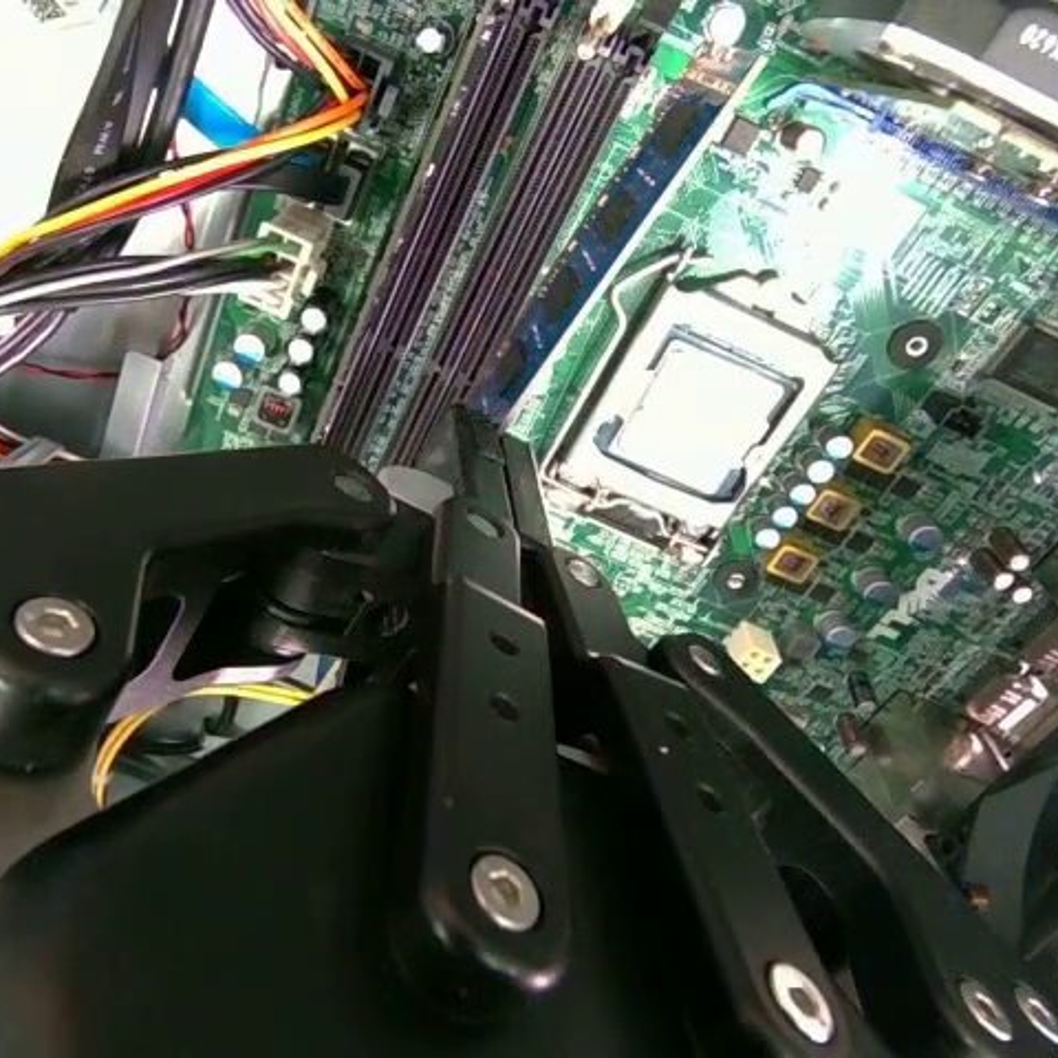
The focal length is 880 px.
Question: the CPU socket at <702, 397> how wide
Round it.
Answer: 2 inches

